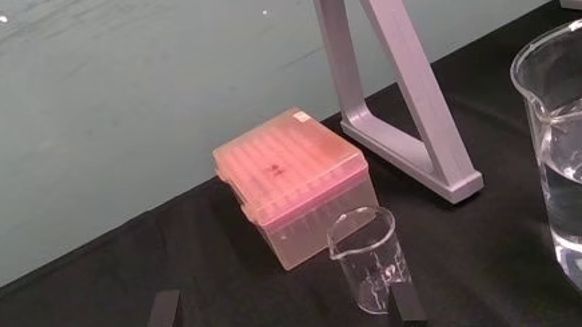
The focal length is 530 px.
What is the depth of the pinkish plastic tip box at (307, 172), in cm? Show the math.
True size ≈ 7.6 cm
Edges: (246, 215), (349, 144)
Size in the image = √((349 - 246)² + (215 - 144)²) = 125 px
Depth = focal length × true size / size in the image = 530 × 7.6 / 125 = 32.2 cm
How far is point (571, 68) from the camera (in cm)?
22.2
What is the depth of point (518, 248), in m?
0.275
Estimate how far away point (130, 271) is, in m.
0.387
